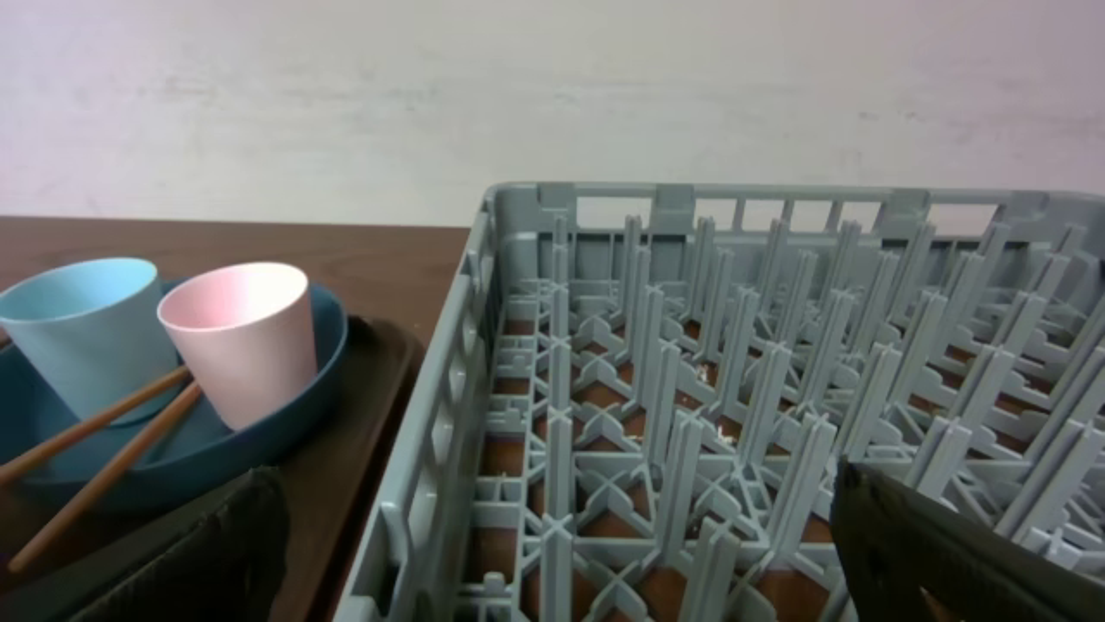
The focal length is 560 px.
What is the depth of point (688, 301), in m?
0.446
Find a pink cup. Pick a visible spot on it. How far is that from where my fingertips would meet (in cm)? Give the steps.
Where the fingertips would meet: pixel (546, 514), depth ≈ 9.5 cm
Pink cup: pixel (239, 330), depth ≈ 28.3 cm
Forward = object depth − fingertip depth = 28.3 − 9.5 = 18.8 cm
Right of the fingertips ≈ -15.6 cm
Down from the fingertips ≈ -2.4 cm
Straight-line distance = √(forward² + right² + down²) = √(18.8² + (-15.6)² + (-2.4)²) = 24.5 cm
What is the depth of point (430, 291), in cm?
49.3
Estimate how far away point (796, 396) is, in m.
0.355
